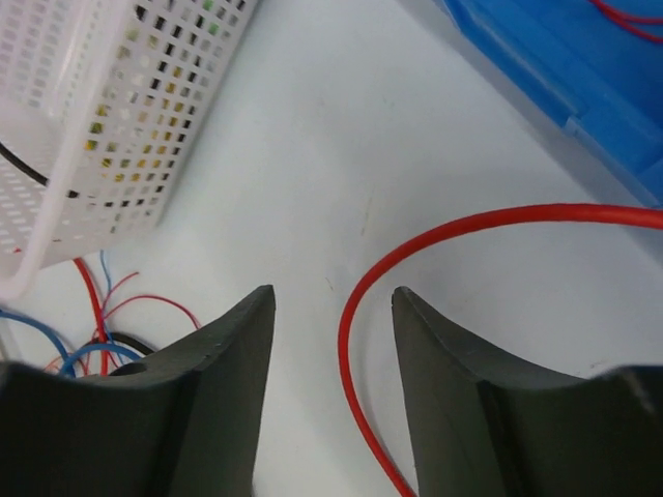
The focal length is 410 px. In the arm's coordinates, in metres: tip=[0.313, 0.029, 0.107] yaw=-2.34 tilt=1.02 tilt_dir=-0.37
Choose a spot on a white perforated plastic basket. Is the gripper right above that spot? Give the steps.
White perforated plastic basket: at (109, 82)
Where the gripper would land: (420, 282)
Gap right in the image ≈ -0.115 m
Gap up in the image ≈ 0.100 m
Image right, in the arm's axes = (cos(yaw), sin(yaw)) = (cos(-2.34), sin(-2.34)) = (-0.696, -0.718)
Image up, in the arm's axes = (-sin(yaw), cos(yaw)) = (0.718, -0.696)
Move = gap right · image right + gap up · image up = -0.115 · (-0.696, -0.718) + 0.100 · (0.718, -0.696) = (0.152, 0.013) m
Target = tip + move = (0.313, 0.029) + (0.152, 0.013) = (0.465, 0.042) m
Length of the move = √(0.152² + 0.013²) = 0.153 m
Lined up (within 0.02 m)? 0.153 ≥ 0.02, so no
